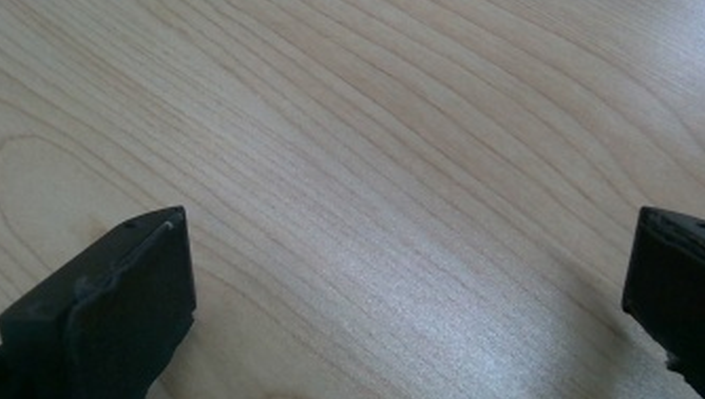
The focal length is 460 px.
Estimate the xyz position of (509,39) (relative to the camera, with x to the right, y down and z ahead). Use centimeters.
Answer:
(4.9, -5.0, 14.2)

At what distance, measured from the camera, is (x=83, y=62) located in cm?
13.9

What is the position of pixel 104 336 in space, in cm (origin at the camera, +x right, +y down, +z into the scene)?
(-3.3, 1.8, 6.1)

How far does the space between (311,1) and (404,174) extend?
2.83 inches

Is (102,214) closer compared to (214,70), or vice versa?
(102,214)

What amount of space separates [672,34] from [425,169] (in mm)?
97

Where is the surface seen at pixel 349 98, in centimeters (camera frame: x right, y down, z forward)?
(-0.1, -2.9, 13.2)

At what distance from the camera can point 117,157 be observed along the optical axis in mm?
123

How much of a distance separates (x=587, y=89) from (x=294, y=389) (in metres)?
0.114

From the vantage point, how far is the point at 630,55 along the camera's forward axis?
138 millimetres

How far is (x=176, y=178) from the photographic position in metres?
0.120

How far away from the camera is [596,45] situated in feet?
0.461

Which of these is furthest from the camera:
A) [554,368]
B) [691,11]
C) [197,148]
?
[691,11]

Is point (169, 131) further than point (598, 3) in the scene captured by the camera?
No

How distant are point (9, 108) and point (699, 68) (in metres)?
0.203

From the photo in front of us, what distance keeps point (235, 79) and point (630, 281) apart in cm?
11.3

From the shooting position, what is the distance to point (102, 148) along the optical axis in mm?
124

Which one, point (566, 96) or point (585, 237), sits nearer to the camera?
point (585, 237)

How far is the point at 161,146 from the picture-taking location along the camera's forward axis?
125mm

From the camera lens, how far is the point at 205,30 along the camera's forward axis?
14.5 cm

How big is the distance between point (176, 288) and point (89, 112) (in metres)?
0.076

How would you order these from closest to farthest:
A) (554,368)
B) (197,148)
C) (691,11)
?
(554,368)
(197,148)
(691,11)

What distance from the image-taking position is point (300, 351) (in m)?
0.099
